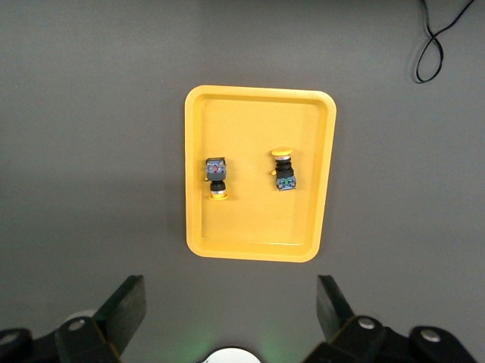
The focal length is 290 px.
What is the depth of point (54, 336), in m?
0.103
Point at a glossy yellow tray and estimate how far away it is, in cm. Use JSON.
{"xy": [238, 124], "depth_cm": 54.5}
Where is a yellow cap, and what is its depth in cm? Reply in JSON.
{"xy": [280, 151], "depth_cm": 53.0}
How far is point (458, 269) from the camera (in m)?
0.609
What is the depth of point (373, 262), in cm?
61.3
